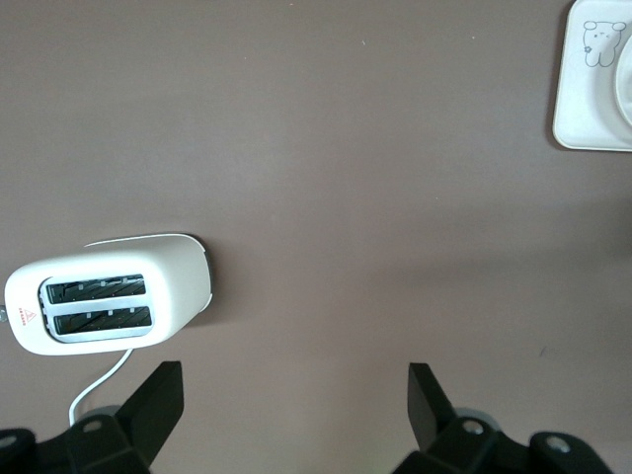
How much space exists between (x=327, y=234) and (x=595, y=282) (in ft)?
1.445

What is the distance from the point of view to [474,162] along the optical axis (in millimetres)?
591

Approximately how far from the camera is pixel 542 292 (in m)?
0.617

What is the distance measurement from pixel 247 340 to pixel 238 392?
0.321ft

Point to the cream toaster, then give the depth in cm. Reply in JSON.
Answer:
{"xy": [103, 297], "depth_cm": 49.3}

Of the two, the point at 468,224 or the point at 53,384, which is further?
the point at 53,384

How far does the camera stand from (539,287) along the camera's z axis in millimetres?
616

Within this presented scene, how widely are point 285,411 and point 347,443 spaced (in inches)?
4.83

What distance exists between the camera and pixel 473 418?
110mm

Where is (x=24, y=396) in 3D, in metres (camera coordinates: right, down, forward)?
(-0.523, 0.275, 0.673)

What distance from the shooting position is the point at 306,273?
0.625 metres

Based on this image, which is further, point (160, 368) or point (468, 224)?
point (468, 224)

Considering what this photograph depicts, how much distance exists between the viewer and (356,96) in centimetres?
58.2

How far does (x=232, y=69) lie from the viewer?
58.2 cm

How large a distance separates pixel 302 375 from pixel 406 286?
0.761 feet

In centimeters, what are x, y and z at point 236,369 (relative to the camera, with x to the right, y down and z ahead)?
(-14.2, 22.0, 65.4)

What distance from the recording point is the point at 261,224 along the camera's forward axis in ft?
2.020

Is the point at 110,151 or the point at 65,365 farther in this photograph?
the point at 65,365
